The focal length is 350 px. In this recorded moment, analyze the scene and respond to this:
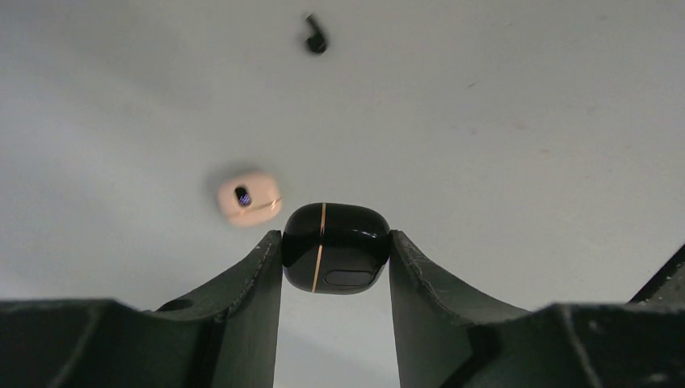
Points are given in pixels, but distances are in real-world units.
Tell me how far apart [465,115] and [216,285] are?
0.260m

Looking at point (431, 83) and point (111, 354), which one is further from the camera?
point (431, 83)

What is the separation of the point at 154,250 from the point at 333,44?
0.259 m

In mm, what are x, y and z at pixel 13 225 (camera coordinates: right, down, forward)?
(-331, 31, 344)

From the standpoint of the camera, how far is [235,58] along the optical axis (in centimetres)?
29.2

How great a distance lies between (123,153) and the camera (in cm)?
31.8

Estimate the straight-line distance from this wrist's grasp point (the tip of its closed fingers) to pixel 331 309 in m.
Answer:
0.220

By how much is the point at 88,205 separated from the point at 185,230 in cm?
9.8

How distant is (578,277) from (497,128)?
6.52 inches

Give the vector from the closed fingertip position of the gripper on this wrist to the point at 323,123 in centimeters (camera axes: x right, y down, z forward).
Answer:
(-1.7, -8.1, 15.2)

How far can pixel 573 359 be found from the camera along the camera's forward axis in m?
0.033

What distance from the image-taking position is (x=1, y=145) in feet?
1.063

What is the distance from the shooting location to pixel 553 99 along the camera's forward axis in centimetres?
28.6

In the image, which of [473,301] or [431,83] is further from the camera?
[431,83]

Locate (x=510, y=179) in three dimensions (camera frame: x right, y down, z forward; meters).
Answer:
(0.145, -0.013, 0.305)

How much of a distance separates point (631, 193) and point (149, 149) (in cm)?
43.2

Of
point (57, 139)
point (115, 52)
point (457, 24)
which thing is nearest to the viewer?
point (457, 24)

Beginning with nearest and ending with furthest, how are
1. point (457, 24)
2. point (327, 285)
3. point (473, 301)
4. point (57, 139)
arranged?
point (473, 301) < point (327, 285) < point (457, 24) < point (57, 139)

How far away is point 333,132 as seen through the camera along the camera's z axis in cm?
30.3

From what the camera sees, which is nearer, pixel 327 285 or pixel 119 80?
pixel 327 285

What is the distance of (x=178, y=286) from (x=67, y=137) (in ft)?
0.571

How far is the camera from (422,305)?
0.269ft

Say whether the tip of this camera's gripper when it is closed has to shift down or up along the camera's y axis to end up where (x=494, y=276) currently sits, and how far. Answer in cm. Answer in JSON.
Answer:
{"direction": "down", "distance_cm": 5.9}

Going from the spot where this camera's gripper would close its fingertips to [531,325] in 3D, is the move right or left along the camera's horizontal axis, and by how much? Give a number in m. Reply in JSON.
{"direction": "right", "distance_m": 0.023}

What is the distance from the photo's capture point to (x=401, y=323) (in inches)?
4.48

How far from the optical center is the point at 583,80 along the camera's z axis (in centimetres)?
28.1

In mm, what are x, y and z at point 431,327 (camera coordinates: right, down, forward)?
(18, 28, 73)
